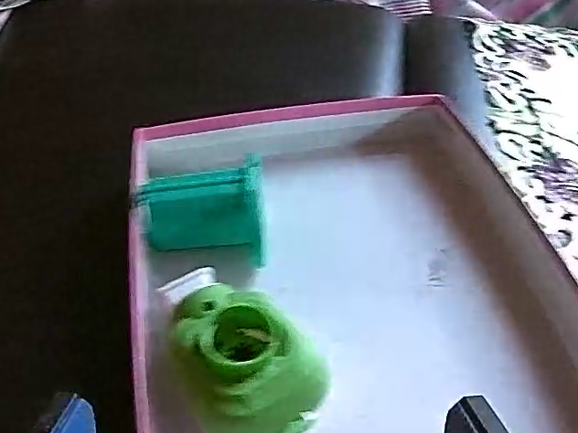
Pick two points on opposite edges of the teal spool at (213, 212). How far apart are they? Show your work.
Actual span: about 5.9 cm
Opposite edges: (142, 217), (263, 210)
Apparent span = sqrt((263 - 142)^2 + (217 - 210)^2) = 121 px
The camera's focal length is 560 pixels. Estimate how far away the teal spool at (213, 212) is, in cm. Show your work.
Distance = focal length * actual span / apparent span = 560 * 5.9 / 121 = 27.3 cm
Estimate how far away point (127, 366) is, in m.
0.24
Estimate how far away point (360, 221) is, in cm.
29.7
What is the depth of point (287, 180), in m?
0.32
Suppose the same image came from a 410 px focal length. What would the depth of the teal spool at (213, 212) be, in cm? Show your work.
Distance = focal length * actual span / apparent span = 410 * 5.9 / 121 = 20.0 cm
